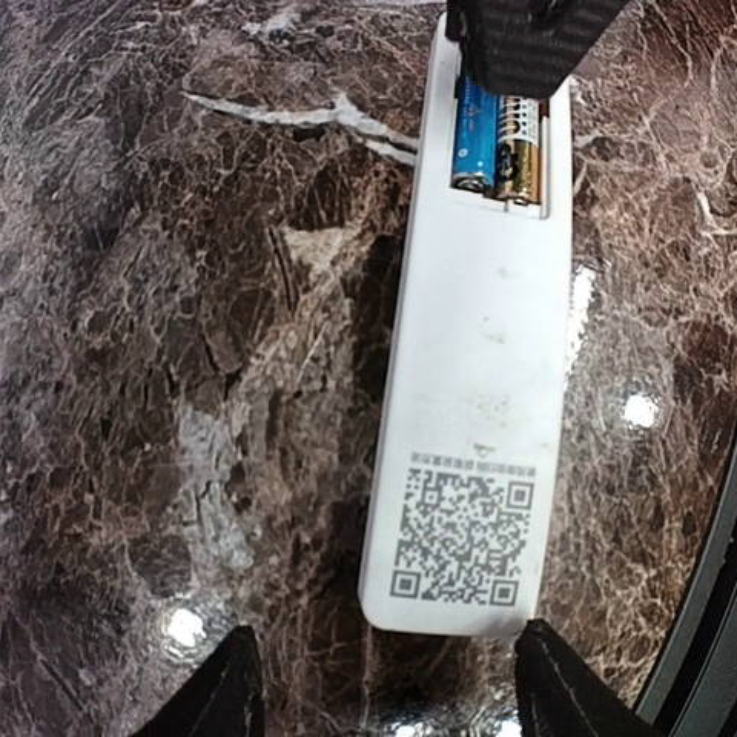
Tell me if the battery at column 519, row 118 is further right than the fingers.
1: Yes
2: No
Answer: 1
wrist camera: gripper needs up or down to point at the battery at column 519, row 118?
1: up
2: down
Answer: 1
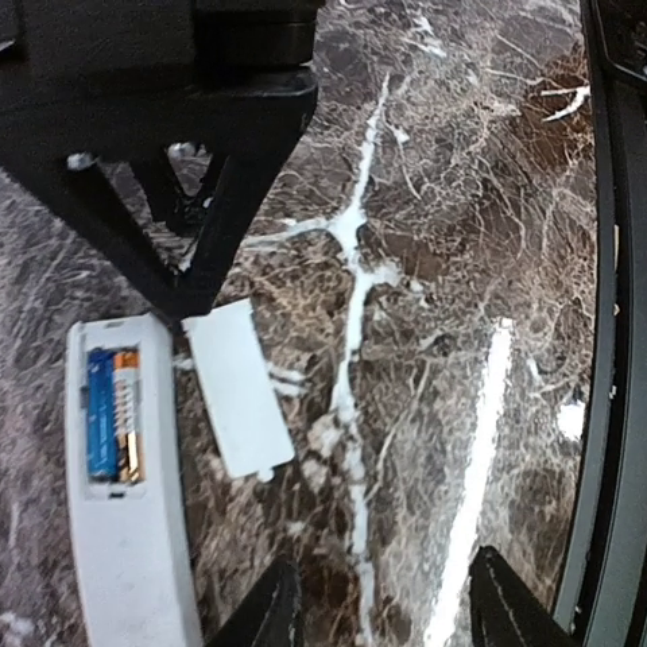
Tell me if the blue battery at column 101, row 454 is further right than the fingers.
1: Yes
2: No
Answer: 2
